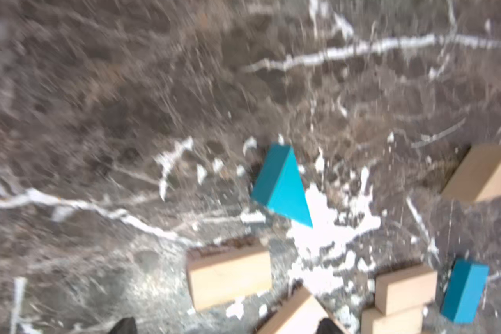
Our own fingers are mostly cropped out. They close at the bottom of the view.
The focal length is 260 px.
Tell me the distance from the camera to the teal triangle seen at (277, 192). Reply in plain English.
It's roughly 16.5 centimeters from the lens.

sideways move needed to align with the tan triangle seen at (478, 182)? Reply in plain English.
About 22.1 centimeters right, I think.

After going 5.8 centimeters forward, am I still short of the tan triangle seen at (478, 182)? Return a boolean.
true

